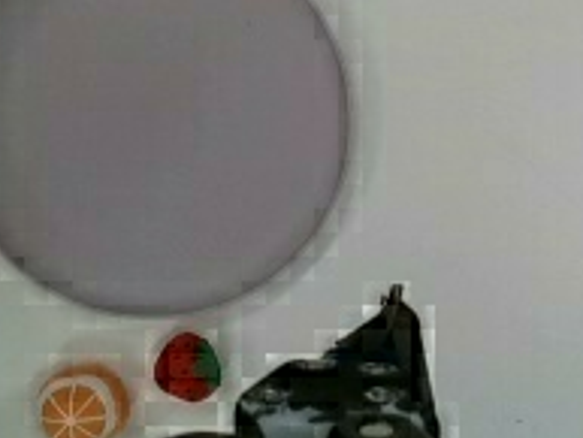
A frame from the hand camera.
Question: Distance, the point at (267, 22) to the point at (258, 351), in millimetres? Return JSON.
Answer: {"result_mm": 195}

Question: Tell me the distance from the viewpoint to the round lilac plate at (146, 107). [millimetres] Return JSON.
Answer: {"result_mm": 543}

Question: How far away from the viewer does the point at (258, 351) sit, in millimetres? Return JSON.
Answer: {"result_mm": 566}

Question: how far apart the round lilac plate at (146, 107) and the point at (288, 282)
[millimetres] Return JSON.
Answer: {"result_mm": 133}

